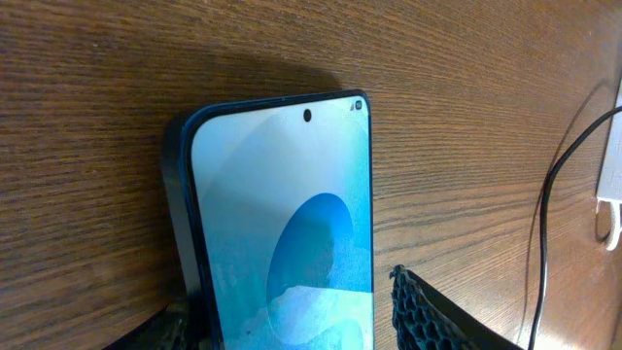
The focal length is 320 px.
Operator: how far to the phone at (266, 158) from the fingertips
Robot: ~1.7 in
